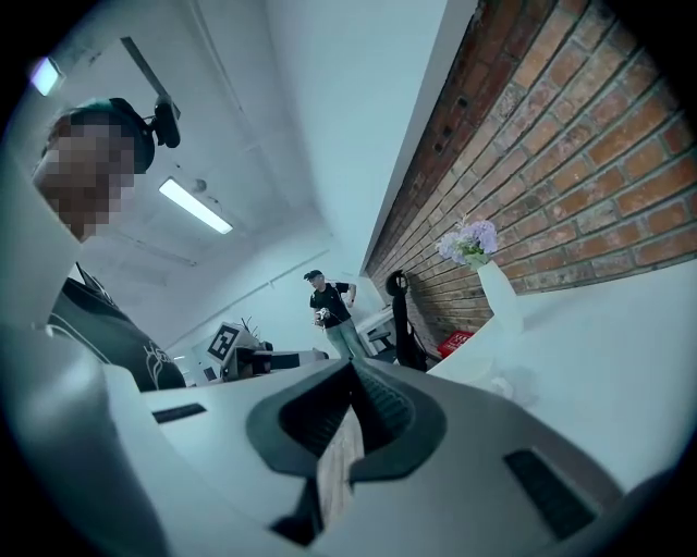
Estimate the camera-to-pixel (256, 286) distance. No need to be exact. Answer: 2.8 m.
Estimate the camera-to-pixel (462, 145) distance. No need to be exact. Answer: 0.4 m.
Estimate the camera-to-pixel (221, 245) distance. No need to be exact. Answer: 2.8 m.
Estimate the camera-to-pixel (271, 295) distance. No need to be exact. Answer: 2.8 m.
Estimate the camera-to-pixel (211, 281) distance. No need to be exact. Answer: 2.7 m.
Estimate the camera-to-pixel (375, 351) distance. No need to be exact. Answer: 1.8 m.
